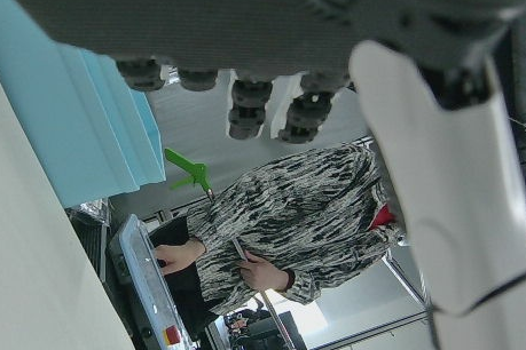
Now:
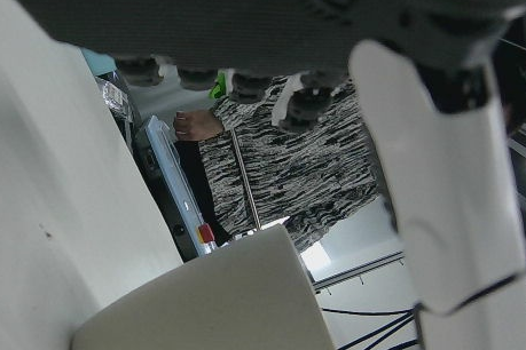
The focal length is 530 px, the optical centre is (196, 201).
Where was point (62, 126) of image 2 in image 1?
[18, 289]
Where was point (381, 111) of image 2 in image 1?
on the gripper
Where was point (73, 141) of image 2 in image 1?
[29, 299]
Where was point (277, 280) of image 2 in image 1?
out of view
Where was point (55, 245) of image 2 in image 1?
out of view
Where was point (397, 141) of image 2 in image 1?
on the gripper
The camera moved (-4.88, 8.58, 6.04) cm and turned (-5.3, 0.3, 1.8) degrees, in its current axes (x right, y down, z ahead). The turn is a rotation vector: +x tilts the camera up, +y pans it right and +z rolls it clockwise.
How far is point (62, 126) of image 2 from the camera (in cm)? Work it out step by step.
Same point in image 1: (18, 289)
Lens distortion: small
With the camera's turn undone = (18, 289) rotated by (5.3, -0.3, -1.8) degrees = (19, 245)
Disparity in y = 245 - 126 = 119 px
Pixels from centre = 245 - 201 = 44 px
Depth = (focal length · move down - pixels from centre · move ahead) / disparity = (530 · 8.58 - 44 · 6.04) / 119 = (4547.4 - 265.76) / 119 = 4281.64 / 119 = 36.0 cm
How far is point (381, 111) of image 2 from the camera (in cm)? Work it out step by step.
Same point in image 1: it moves with the camera, so can't triangulate
Depth ≈ 7.9 cm
